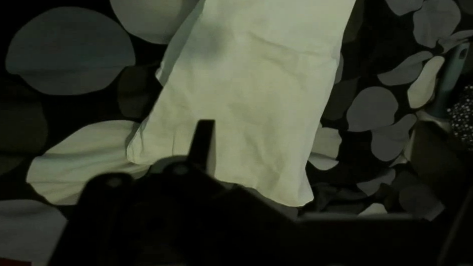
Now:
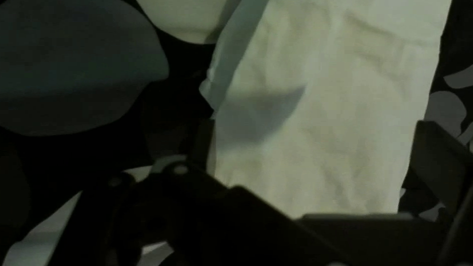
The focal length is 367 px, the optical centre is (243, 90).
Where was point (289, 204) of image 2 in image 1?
[220, 156]
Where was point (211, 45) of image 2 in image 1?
[165, 45]
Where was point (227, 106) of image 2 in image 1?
[169, 87]
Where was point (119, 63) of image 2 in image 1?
[104, 54]
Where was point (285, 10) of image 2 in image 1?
[205, 30]
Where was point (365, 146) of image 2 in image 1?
[273, 121]
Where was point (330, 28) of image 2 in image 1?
[236, 43]
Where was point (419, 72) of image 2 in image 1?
[314, 73]
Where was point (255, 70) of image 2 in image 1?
[187, 66]
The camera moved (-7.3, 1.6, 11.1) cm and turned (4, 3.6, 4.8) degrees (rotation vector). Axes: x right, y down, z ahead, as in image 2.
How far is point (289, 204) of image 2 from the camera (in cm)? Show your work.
Same point in image 1: (220, 156)
Lens distortion: small
Without the rotation = (220, 156) rotated by (-4, -3.6, -4.8) degrees = (203, 186)
Parallax in x = 203 − 289 = -86 px
Pixels from centre = 203 − 243 = -40 px
Depth = (focal length × move right − pixels from centre × move ahead) / parallax = (367 × (-7.3) − (-40) × 11.1) / (-86) = (-2679.1 − (-444)) / (-86) = -2235.1 / (-86) = 26.0 cm
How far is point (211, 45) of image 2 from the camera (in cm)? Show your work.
Same point in image 1: (165, 45)
Lens distortion: small
Without the rotation = (165, 45) rotated by (-4, -3.6, -4.8) degrees = (139, 78)
Parallax in x = 139 − 211 = -72 px
Pixels from centre = 139 − 243 = -104 px
Depth = (focal length × move right − pixels from centre × move ahead) / parallax = (367 × (-7.3) − (-104) × 11.1) / (-72) = (-2679.1 − (-1154.4)) / (-72) = -1524.7 / (-72) = 21.2 cm
